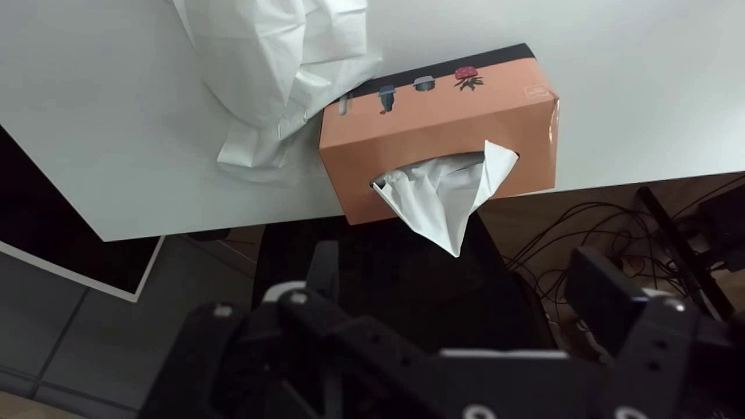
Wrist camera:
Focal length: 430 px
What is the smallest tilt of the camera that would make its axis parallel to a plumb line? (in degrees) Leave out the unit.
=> 44
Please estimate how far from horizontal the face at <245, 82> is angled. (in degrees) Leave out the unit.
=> 30
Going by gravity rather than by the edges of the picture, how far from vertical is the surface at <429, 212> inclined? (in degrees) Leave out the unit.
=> 6
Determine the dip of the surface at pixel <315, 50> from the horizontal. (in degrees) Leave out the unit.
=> 14
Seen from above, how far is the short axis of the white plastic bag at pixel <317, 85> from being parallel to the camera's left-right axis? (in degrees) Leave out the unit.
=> 53
